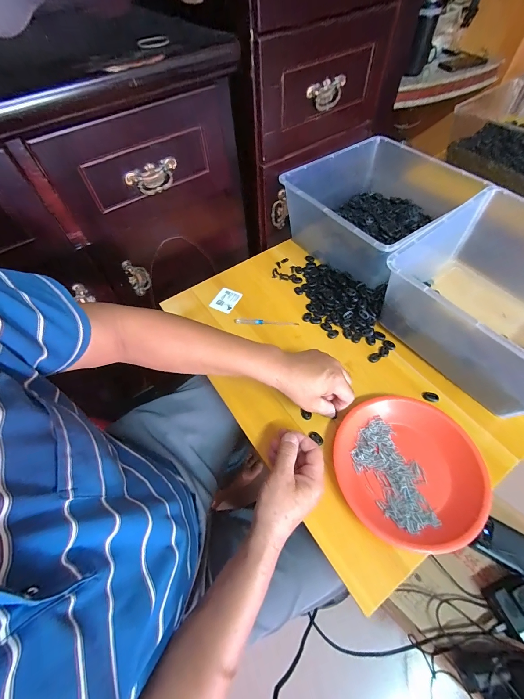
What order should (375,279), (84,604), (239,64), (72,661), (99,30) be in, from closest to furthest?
(72,661) < (84,604) < (99,30) < (239,64) < (375,279)

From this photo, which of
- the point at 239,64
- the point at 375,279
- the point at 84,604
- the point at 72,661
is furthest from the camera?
the point at 375,279

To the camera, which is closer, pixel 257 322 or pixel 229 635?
pixel 229 635

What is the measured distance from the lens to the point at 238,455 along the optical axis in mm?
723

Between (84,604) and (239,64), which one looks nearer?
(84,604)

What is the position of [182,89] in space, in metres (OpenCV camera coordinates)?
(-0.116, -0.381, 0.427)

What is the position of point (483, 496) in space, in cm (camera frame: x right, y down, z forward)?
(27.9, 18.6, 36.7)

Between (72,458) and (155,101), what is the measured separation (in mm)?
480

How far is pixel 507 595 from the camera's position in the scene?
50.6 centimetres

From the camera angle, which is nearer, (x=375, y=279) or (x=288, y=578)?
(x=288, y=578)

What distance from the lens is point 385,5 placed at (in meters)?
0.50

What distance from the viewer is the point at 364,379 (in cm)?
50.3

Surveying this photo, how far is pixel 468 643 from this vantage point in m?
0.50

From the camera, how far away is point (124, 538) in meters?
0.27

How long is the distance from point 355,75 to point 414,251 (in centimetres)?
37.9

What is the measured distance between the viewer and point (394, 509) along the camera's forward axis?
1.253 ft

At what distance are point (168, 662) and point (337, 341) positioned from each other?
47.4cm

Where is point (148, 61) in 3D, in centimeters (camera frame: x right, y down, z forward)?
(-14.8, -37.5, 37.8)

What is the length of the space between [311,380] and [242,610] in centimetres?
26.0

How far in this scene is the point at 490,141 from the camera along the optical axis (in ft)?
2.56

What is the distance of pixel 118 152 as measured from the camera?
17.10 inches

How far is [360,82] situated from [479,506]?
74.6cm

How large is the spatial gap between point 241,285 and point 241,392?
0.26m
